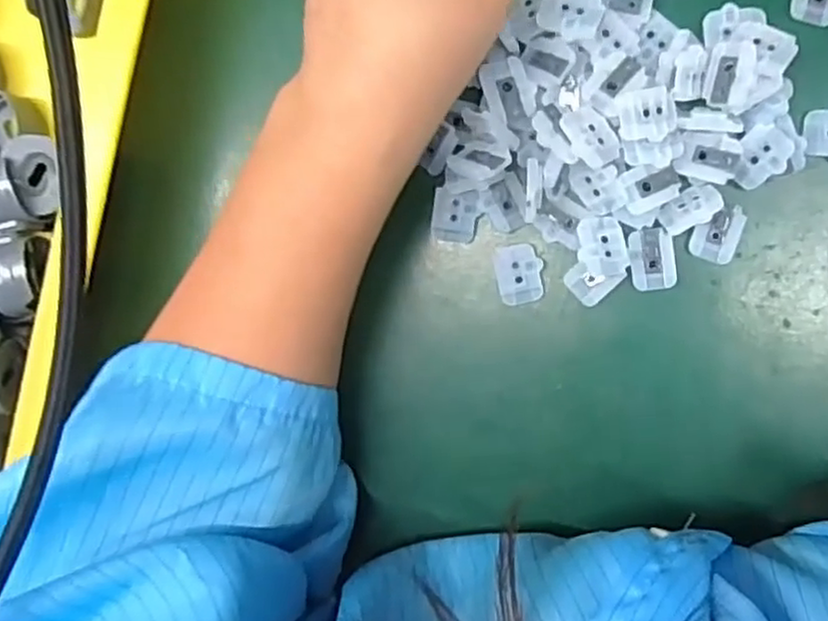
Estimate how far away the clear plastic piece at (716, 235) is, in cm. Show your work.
Opposite edges: (735, 205), (713, 264)
True size ≈ 2.2 cm
Size in the image = sqrt((735 - 713)^2 + (264 - 205)^2) = 63 px
Focal length ≈ 700 px
Distance from the camera = focal length * true size / size in the image = 700 * 2.2 / 63 = 24.4 cm
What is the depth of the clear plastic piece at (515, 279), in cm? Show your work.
Opposite edges: (518, 243), (518, 306)
True size ≈ 2.3 cm
Size in the image = 306 - 243 = 63 px
Distance from the camera = focal length * true size / size in the image = 700 * 2.3 / 63 = 25.6 cm
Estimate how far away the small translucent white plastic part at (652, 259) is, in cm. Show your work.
Opposite edges: (652, 227), (652, 291)
True size ≈ 2.2 cm
Size in the image = 291 - 227 = 64 px
Distance from the camera = focal length * true size / size in the image = 700 * 2.2 / 64 = 24.1 cm
